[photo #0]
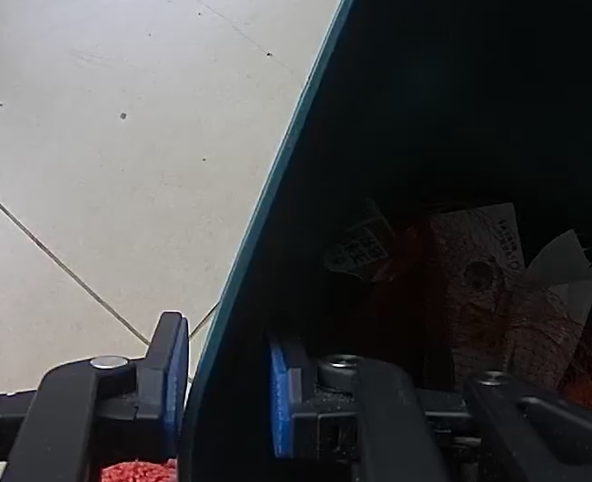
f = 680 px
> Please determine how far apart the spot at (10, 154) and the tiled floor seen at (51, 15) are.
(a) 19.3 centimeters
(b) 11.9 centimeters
b
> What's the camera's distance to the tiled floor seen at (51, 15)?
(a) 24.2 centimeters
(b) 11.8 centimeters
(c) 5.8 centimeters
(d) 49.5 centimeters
d
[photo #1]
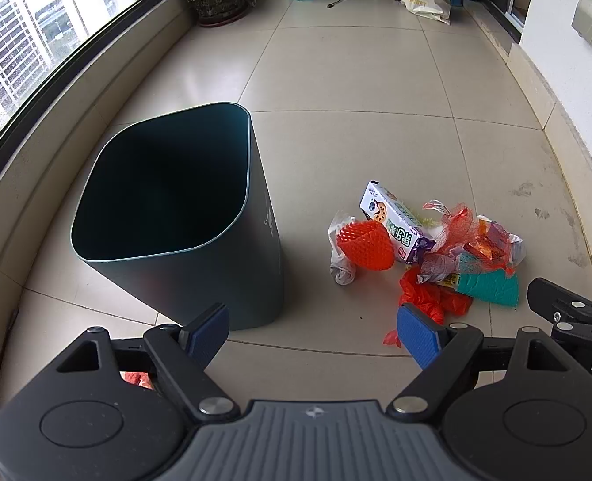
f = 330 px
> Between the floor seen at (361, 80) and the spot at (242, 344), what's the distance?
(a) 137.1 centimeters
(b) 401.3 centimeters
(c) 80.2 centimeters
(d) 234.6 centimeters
c
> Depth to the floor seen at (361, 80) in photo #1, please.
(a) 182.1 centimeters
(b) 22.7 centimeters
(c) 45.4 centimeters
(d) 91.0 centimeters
d
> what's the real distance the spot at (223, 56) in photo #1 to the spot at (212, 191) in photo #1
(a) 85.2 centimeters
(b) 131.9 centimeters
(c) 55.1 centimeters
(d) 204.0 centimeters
a
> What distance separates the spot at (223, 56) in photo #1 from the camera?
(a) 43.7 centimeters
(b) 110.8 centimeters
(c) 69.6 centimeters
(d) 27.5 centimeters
b
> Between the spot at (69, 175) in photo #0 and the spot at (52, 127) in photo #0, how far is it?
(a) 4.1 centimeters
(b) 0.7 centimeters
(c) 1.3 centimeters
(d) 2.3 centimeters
a
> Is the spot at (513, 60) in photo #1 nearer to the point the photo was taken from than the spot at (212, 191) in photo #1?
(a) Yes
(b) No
b
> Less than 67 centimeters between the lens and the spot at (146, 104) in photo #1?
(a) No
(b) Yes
a
